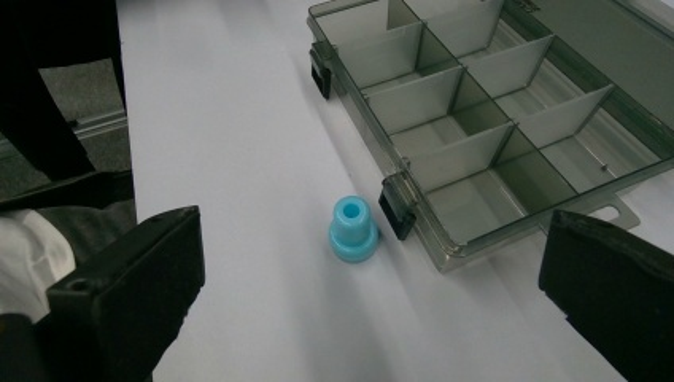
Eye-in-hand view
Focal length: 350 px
| dist the small blue peg seen at [352, 229] to the spot at [50, 198] | 0.39 m |
| est. distance the open grey compartment box seen at [507, 136] to the spot at [452, 32] | 0.10 m |
| more distant: the spot at [191, 132] or the open grey compartment box seen at [507, 136] | the spot at [191, 132] |
| foreground pick, the spot at [50, 198] vs the small blue peg seen at [352, 229] | the small blue peg seen at [352, 229] |
| the spot at [342, 274]–the spot at [218, 38] distance | 0.23 m |
